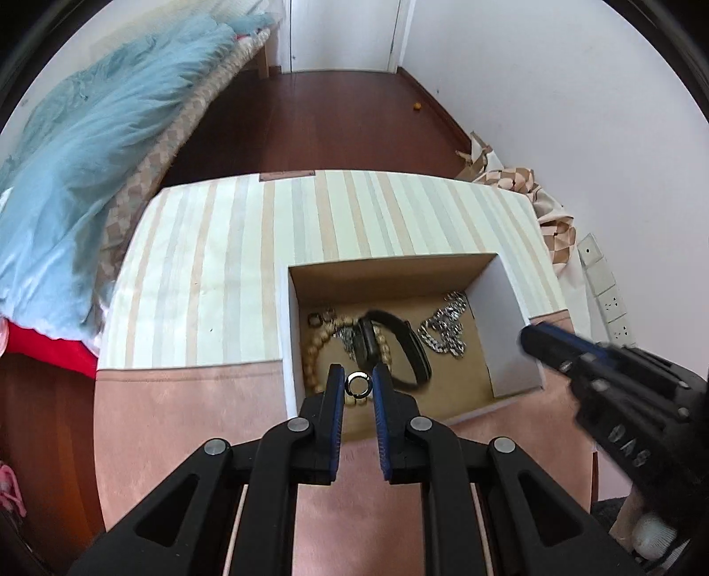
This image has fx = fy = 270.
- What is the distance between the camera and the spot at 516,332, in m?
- 0.191 meters
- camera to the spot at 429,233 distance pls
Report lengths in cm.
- 30.1 centimeters
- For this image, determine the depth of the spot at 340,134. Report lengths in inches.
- 44.2 inches
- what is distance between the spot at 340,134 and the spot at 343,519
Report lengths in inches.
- 53.7 inches
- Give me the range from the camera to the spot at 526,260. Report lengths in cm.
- 30.3 centimeters
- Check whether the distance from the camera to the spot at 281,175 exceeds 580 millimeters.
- no
